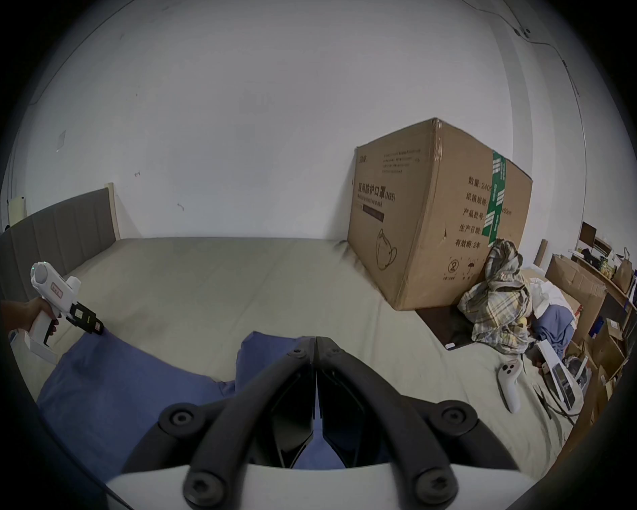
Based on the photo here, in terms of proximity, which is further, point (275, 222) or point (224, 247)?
point (275, 222)

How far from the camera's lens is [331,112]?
764mm

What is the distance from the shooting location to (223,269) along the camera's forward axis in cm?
60.6

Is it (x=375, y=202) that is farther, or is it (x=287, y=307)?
(x=375, y=202)

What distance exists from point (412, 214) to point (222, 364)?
52.5 centimetres

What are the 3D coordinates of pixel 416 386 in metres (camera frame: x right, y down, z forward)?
(0.178, 0.239, 0.265)

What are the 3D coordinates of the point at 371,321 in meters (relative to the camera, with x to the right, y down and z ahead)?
(0.129, 0.162, 0.437)

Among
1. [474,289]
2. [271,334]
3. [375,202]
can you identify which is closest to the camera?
[271,334]

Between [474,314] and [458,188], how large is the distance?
344 millimetres

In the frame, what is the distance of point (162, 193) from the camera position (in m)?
0.805

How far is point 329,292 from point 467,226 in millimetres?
427

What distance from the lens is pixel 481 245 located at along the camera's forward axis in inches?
16.75

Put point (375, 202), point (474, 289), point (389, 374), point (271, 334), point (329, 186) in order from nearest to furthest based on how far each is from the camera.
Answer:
point (389, 374), point (271, 334), point (474, 289), point (375, 202), point (329, 186)

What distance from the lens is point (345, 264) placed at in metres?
0.736

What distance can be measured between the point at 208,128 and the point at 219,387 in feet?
3.444

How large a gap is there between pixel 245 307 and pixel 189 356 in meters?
0.190

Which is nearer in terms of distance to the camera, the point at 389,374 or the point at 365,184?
the point at 389,374

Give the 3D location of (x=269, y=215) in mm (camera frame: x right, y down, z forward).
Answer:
(-251, -199, 939)

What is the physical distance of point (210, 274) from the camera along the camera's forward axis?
57.2cm

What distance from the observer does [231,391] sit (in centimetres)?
22.6

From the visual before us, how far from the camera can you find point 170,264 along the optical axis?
59.7 centimetres

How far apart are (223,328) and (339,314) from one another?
0.902 ft

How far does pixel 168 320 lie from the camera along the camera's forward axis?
348mm
